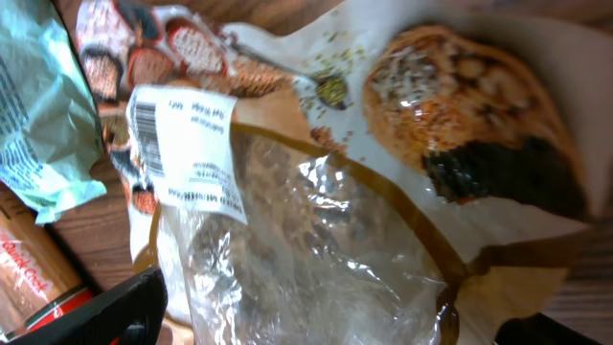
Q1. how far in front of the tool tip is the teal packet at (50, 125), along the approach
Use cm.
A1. roughly 6 centimetres

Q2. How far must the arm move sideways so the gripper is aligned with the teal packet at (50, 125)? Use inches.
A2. left 4 inches

